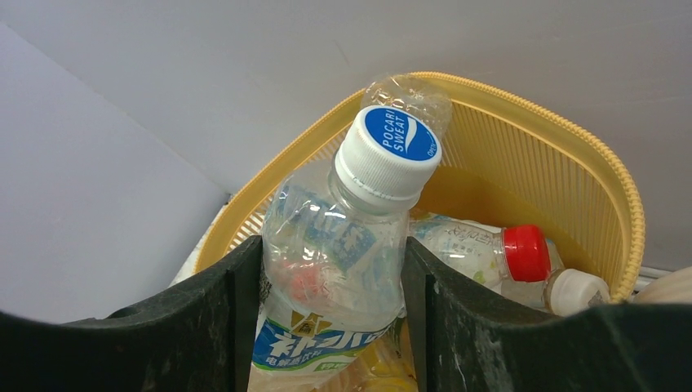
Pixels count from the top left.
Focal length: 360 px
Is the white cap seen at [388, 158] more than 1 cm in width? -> yes
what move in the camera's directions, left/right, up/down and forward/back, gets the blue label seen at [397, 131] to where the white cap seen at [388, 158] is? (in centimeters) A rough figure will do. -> 0 cm left / 1 cm down / 1 cm back
